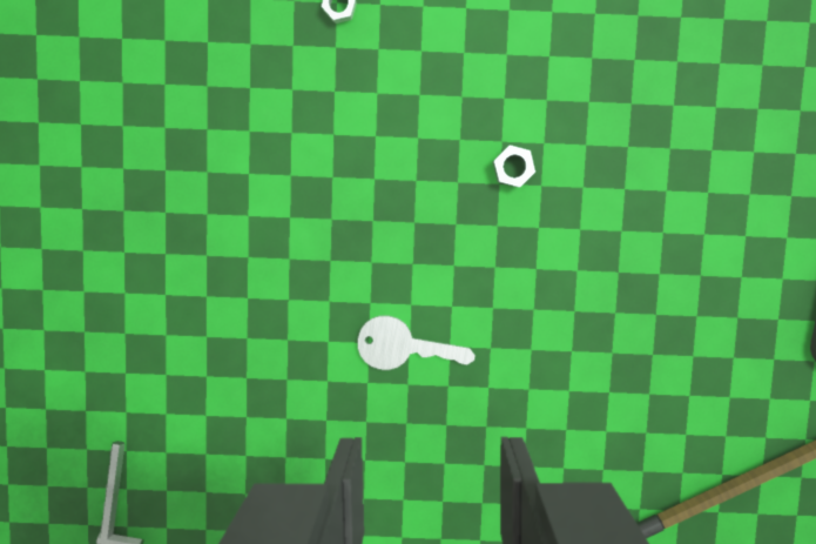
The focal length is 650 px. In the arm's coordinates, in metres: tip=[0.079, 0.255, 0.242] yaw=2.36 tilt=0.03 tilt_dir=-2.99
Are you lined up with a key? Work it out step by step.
Key: at (402, 344)
Where the gripper would land: (424, 346)
Error right in the image ≈ -0.010 m
Error up in the image ≈ 0.001 m
Image right, in the arm's axes = (cos(yaw), sin(yaw)) = (cos(2.36), sin(2.36)) = (-0.710, 0.704)
Image up, in the arm's axes = (-sin(yaw), cos(yaw)) = (-0.704, -0.710)
Move = error right · image right + error up · image up = -0.010 · (-0.710, 0.704) + 0.001 · (-0.704, -0.710) = (0.006, -0.008) m
Target = tip + move = (0.079, 0.255) + (0.006, -0.008) = (0.085, 0.247) m
Length of the move = √(0.006² + (-0.008)²) = 0.010 m
Lined up (within 0.02 m)? 0.010 < 0.02, so yes
